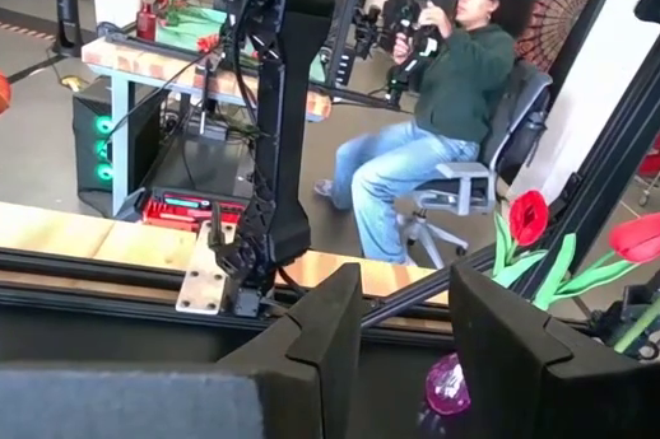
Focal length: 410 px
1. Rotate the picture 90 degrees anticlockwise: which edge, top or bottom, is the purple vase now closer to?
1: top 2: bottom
1
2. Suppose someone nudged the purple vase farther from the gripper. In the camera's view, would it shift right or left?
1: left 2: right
2
